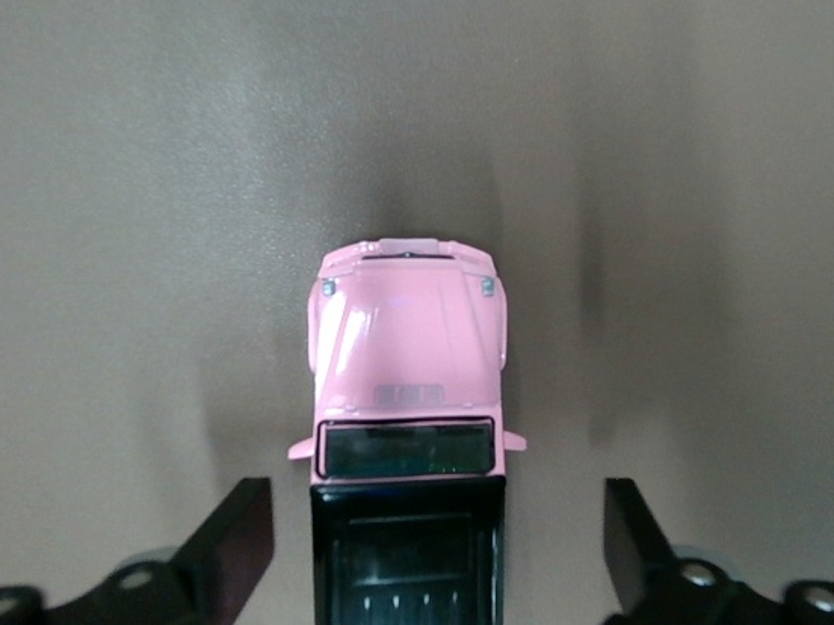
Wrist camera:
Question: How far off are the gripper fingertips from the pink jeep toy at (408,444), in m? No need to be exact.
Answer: Approximately 0.03 m.

